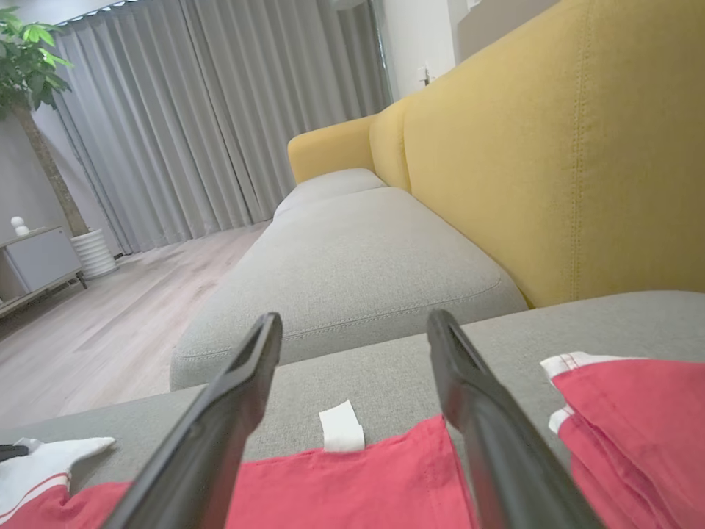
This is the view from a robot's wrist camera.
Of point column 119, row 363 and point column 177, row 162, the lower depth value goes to point column 119, row 363.
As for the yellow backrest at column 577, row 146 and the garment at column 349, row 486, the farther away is the yellow backrest.
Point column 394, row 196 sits 1.19 m from the camera.
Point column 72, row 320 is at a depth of 1.98 m.
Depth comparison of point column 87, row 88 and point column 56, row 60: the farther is point column 87, row 88.
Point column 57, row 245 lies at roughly 2.46 m from the camera.
